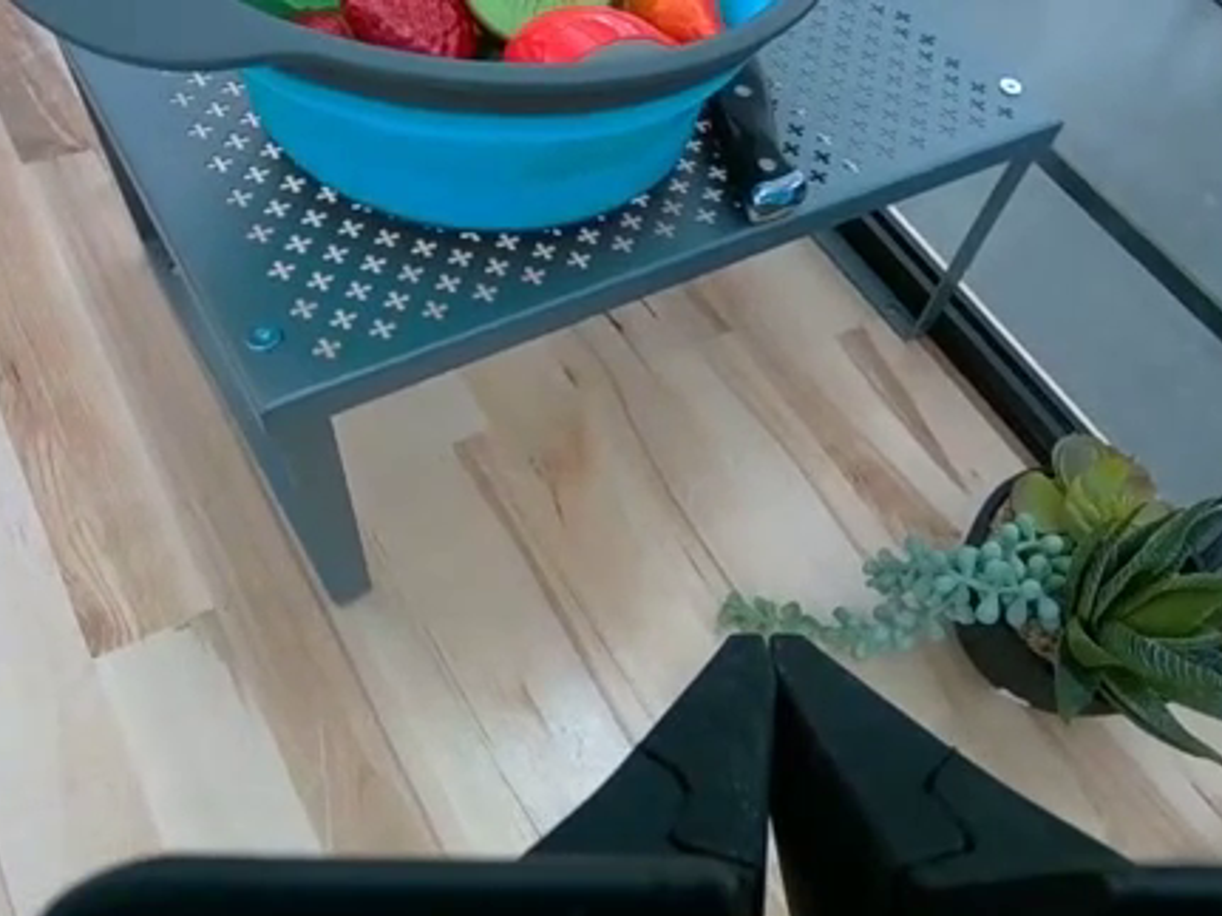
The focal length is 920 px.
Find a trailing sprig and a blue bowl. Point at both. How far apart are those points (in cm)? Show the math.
Trailing sprig: at (993, 582), depth ≈ 32.9 cm
Blue bowl: at (469, 171), depth ≈ 23.9 cm
Offset in the image plane ≈ 20.2 cm
Depth offset = 32.9 - 23.9 = 9.0 cm
Distance = √(offset in the image plane² + depth offset²) = √(20.2² + 9.0²) = 22.1 cm
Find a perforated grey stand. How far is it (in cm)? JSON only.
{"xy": [344, 302], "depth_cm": 26.2}
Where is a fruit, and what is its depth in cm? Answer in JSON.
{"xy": [562, 41], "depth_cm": 23.8}
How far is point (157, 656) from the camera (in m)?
0.34
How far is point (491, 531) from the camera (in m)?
0.39
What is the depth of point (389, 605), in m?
0.36
